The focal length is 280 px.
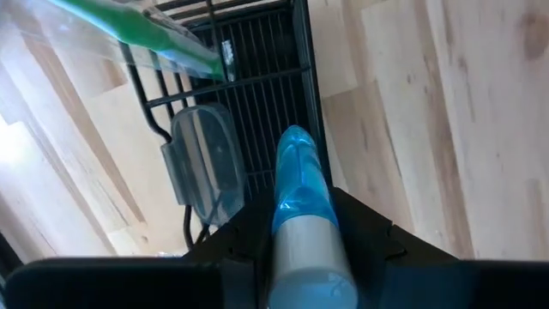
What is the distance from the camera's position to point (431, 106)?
0.677 feet

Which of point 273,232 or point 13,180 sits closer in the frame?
point 273,232

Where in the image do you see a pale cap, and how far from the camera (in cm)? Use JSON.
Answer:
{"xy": [310, 253], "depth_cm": 6.8}

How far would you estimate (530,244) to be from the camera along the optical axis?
0.23 meters

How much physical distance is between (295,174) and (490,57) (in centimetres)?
19.0

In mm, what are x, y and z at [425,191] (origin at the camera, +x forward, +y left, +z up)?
(226, -121, -28)

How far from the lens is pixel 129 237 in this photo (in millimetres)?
254

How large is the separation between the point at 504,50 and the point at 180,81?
234 mm

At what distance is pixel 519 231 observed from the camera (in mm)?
230

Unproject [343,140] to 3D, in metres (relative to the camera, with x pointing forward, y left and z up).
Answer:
(0.218, -0.052, 0.013)

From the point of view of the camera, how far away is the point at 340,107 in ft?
0.69

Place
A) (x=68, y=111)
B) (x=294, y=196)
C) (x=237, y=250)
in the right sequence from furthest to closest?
1. (x=68, y=111)
2. (x=294, y=196)
3. (x=237, y=250)

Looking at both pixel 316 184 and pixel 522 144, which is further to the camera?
pixel 522 144

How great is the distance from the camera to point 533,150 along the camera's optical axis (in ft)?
0.69

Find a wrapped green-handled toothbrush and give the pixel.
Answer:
[137, 31]

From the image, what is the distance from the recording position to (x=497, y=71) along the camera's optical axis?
0.646ft

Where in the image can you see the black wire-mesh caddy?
(256, 102)

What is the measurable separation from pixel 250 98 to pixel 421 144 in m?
0.14

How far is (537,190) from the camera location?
0.720 feet

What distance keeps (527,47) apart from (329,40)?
0.448 ft
